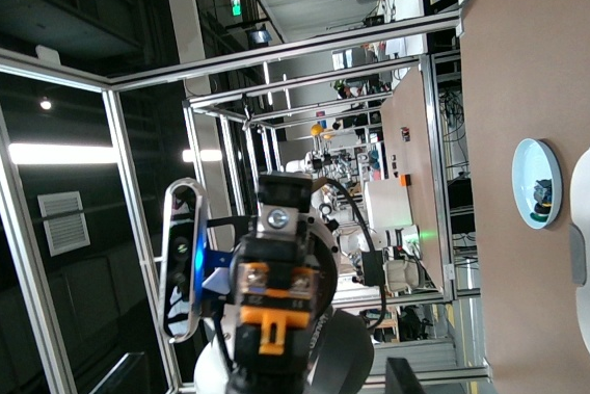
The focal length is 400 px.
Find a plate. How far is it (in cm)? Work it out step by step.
Pixel: (535, 169)
Endpoints: (537, 140), (537, 228)
Apparent size = 228 − 140 = 88 px
Real size ≈ 17.6 cm
Depth = focal length × real size / apparent size = 400 × 17.6 / 88 = 80.0 cm
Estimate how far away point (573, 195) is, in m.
0.402
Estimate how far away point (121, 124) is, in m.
1.423
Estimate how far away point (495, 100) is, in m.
0.995
